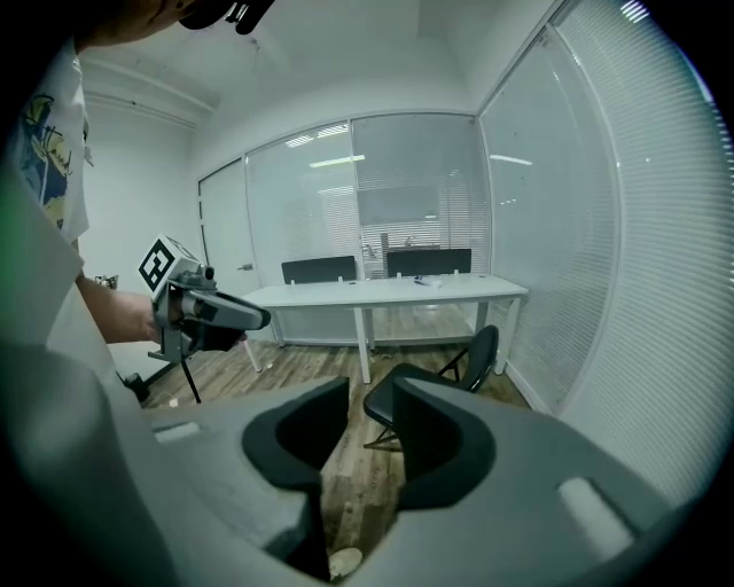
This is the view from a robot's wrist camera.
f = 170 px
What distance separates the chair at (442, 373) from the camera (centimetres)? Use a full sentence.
The chair at (442, 373) has a depth from the camera of 86.3 centimetres.

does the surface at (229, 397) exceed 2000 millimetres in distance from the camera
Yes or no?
no

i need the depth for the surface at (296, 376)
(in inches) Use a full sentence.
Measured from the camera, the surface at (296, 376) is 58.4 inches away.

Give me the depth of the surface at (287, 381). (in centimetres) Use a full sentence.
Measured from the camera, the surface at (287, 381) is 141.7 centimetres away.

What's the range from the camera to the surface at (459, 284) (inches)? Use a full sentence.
In camera coordinates, the surface at (459, 284) has a depth of 48.9 inches.

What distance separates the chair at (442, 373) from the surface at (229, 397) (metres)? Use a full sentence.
A string stretched from the chair at (442, 373) to the surface at (229, 397) would measure 1.752 metres.

